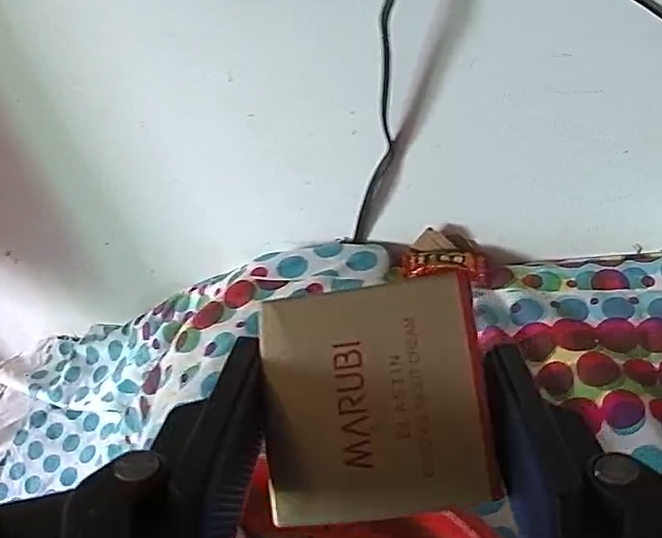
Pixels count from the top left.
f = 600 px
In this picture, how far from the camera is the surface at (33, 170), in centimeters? 54.8 centimeters.
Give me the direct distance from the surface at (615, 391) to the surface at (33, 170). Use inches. About 21.8 inches.
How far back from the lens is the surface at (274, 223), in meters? Maybe 0.509 meters.
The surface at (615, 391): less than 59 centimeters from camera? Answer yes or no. yes
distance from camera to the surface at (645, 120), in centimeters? The depth is 35.8 centimeters.
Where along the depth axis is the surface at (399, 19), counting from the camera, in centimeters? Its depth is about 35.9 centimeters.
